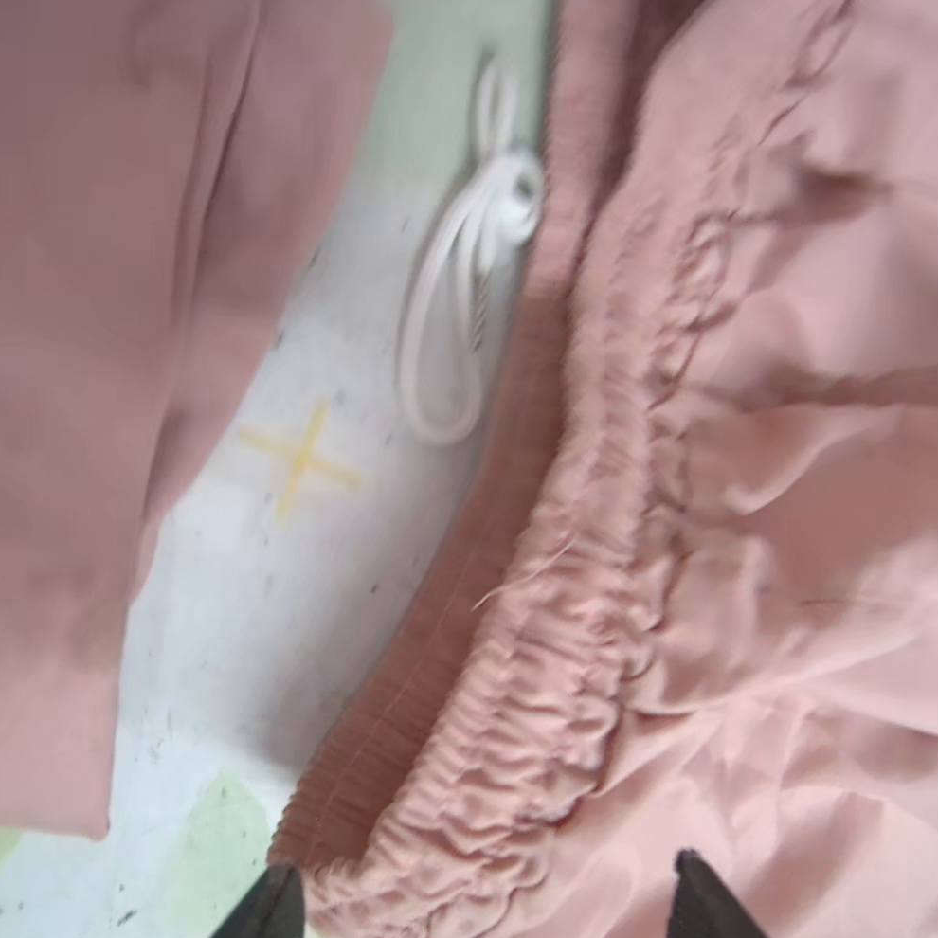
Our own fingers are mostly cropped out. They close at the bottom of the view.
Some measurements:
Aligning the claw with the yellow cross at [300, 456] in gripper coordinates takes 4.8 centimetres left and 3.0 centimetres up.
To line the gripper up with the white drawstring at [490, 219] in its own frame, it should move 0.2 centimetres right and 8.3 centimetres up.
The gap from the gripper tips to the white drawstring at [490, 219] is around 15.8 centimetres.
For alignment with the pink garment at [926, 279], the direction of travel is right.
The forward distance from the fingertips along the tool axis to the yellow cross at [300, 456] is 10.0 centimetres.
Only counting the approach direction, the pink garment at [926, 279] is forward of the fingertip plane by 16.2 centimetres.
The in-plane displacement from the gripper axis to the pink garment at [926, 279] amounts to 14.7 centimetres right and 6.6 centimetres up.
